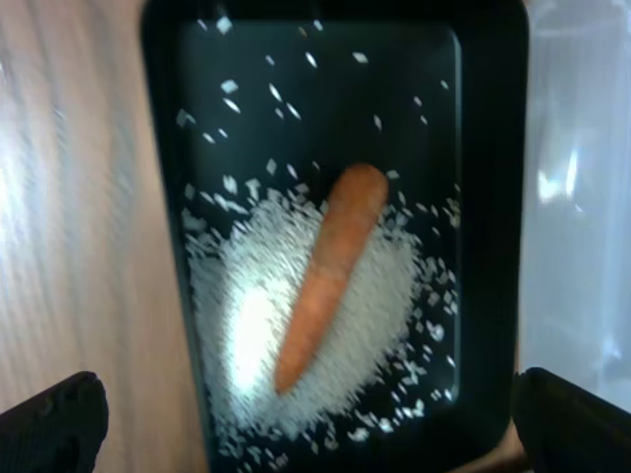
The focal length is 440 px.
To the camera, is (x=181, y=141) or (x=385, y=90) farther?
(x=385, y=90)

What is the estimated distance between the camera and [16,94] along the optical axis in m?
0.18

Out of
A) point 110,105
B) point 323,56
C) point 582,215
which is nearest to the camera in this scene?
point 110,105

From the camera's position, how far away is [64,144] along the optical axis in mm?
189

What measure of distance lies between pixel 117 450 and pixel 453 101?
269mm

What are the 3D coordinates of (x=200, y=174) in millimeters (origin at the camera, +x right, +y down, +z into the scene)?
(-56, -30, 209)

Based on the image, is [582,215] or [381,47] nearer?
[381,47]

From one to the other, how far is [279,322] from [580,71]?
0.25 metres

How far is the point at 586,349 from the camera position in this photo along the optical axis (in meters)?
0.34

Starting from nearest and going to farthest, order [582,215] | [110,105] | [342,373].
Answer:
[110,105], [342,373], [582,215]

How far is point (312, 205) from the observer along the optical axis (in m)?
0.23

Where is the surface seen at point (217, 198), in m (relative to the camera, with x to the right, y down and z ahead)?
(-0.048, -0.019, 0.214)

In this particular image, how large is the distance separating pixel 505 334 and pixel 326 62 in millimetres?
190

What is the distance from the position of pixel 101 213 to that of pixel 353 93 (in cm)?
14.0

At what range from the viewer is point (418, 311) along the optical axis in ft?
0.92

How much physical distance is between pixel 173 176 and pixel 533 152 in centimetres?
22.4

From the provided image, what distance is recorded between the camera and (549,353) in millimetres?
328

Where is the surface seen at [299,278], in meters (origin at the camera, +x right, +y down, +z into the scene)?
(-0.009, 0.023, 0.239)

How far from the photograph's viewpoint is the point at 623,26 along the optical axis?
0.970 ft

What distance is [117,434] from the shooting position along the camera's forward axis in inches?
8.77

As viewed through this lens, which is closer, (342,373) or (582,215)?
(342,373)

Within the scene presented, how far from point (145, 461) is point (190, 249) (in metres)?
0.12

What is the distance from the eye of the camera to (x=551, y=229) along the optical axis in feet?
0.99
